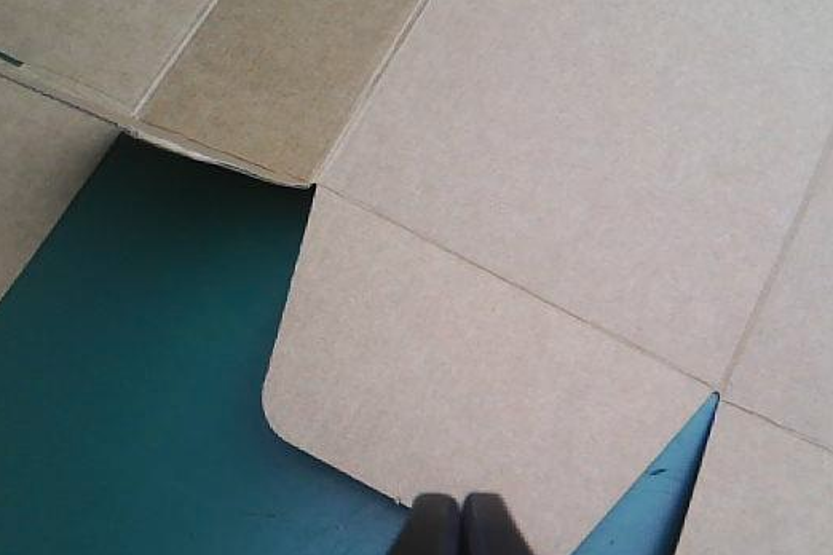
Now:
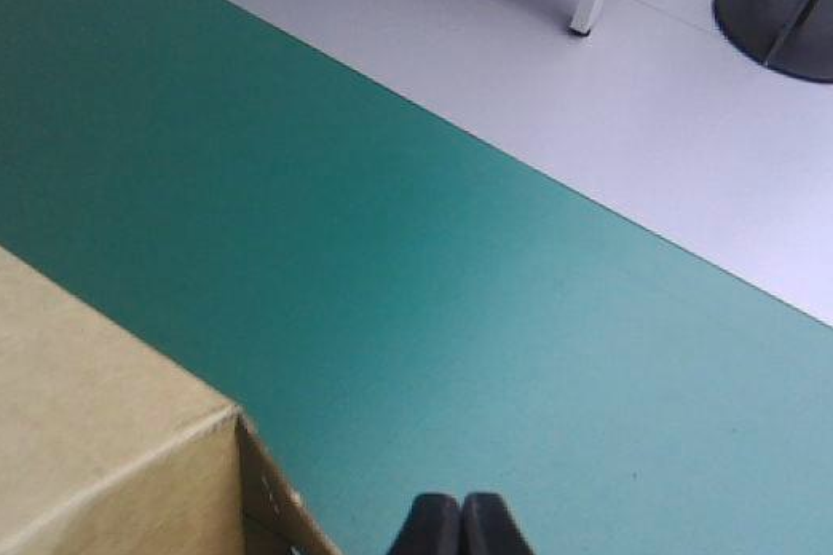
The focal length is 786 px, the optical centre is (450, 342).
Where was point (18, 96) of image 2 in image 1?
out of view
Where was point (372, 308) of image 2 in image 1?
out of view
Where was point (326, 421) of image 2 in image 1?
out of view
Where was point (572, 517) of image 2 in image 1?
out of view
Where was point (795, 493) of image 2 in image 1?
out of view
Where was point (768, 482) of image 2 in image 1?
out of view
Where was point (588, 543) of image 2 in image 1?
out of view
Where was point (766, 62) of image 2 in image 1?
out of view
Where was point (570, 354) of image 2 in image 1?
out of view
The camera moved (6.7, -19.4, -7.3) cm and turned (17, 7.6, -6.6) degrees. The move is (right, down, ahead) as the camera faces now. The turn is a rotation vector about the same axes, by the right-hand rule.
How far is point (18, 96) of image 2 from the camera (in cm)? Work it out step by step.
In image 1: out of view, so can't triangulate
Estimated depth ≈ 66.1 cm
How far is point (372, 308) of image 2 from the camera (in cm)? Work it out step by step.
In image 1: out of view, so can't triangulate
Estimated depth ≈ 59.5 cm
